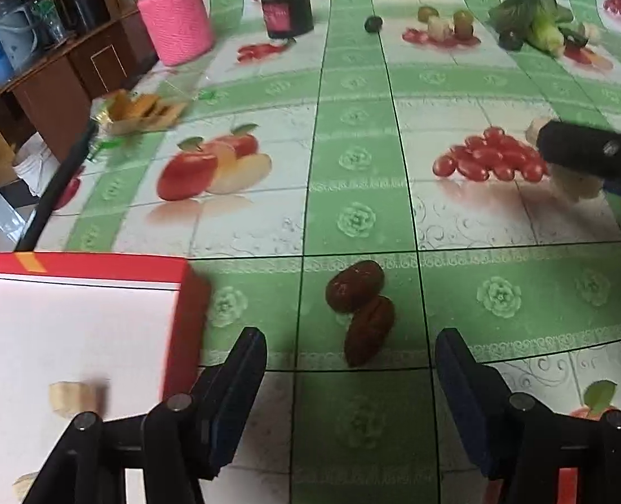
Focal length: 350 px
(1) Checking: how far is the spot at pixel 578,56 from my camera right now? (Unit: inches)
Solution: 10.5
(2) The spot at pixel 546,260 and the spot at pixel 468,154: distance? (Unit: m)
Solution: 0.085
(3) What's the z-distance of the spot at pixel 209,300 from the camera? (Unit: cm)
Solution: 17.5
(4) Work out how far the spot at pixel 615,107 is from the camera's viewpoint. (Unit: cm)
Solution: 20.9
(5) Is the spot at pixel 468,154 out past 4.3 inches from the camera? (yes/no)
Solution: yes
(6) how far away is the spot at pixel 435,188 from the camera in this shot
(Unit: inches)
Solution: 7.3
